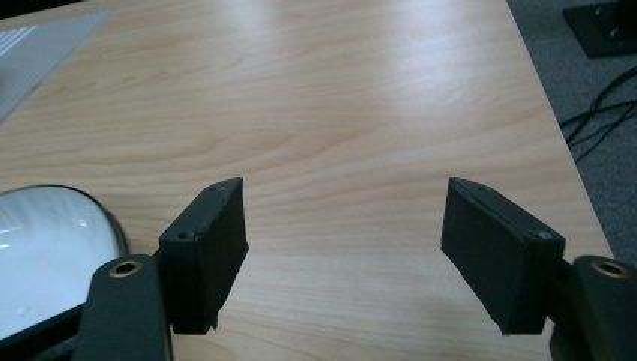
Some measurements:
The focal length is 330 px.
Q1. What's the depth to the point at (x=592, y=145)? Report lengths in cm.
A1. 88.6 cm

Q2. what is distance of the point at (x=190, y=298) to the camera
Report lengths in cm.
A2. 7.1 cm

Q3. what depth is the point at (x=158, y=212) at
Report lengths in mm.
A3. 202 mm

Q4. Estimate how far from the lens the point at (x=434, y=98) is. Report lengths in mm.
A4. 203 mm

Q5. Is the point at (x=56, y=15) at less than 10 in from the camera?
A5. No

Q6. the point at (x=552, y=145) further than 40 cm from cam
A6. No

